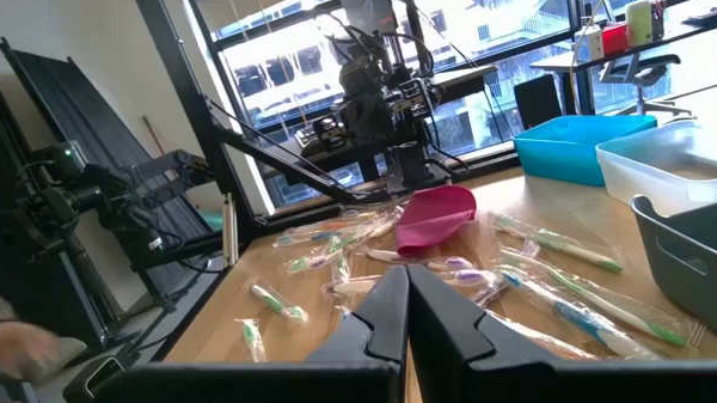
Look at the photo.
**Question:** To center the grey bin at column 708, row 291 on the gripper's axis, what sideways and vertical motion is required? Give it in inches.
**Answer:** Right by 8.4 in, down by 3.4 in

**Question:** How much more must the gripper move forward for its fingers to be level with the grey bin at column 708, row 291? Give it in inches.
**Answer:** 5.1 in

